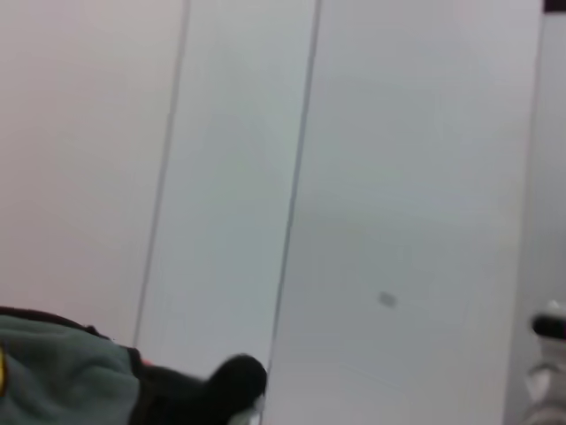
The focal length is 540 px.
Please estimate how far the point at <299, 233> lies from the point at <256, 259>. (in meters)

0.133

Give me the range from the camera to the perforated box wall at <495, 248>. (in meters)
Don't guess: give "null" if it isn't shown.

null

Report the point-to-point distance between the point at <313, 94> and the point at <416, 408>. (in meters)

0.578

